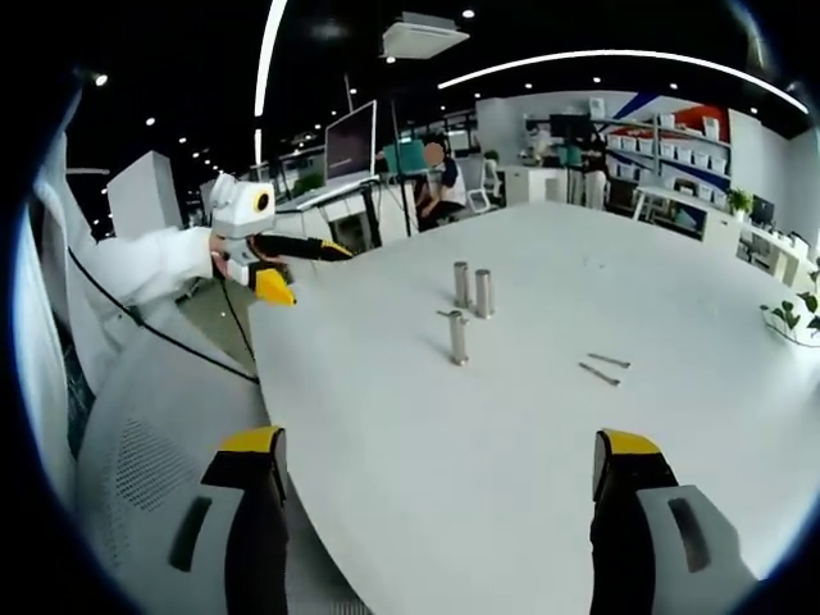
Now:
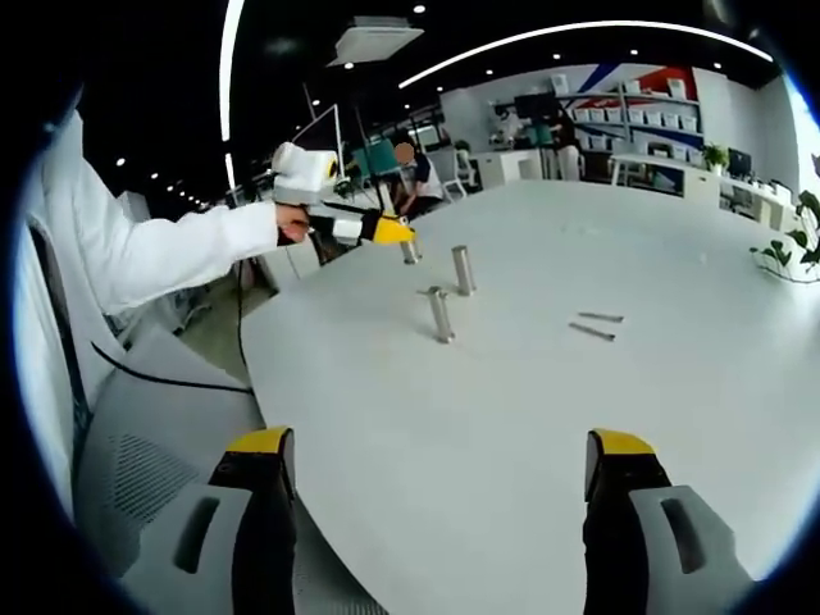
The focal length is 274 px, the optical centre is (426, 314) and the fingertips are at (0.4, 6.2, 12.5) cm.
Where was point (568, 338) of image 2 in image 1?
[576, 377]
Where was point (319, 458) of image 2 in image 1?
[323, 462]
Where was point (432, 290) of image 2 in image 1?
[454, 313]
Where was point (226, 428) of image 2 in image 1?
[228, 417]
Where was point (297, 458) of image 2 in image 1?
[289, 458]
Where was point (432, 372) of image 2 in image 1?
[443, 393]
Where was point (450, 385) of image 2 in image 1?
[459, 408]
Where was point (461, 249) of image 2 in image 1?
[484, 273]
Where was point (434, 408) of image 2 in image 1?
[442, 429]
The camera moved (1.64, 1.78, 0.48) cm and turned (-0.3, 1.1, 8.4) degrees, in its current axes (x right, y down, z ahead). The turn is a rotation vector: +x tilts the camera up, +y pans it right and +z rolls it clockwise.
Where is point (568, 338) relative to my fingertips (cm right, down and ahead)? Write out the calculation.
Match in image 1: (576, 377)
Lens distortion: too large to triangulate
Depth by eye ≈ 24.7 cm
Right of the camera ≈ 14.3 cm
Down from the camera ≈ 2.4 cm
Offset = (right, down, depth) − fingertips = (14.3, 2.4, 24.7) − (0.4, 6.2, 12.5) = (13.9, -3.8, 12.2) cm
If I closed now, would that point be between the fingertips? no
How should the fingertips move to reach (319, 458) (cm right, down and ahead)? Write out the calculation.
Match in image 1: (323, 462)
Lens distortion: too large to triangulate
Depth by eye ≈ 20.0 cm
Right of the camera ≈ -9.2 cm
Down from the camera ≈ 12.5 cm
Offset = (right, down, depth) − fingertips = (-9.2, 12.5, 20.0) − (0.4, 6.2, 12.5) = (-9.6, 6.3, 7.5) cm
If I closed now, would that point be between the fingertips? no
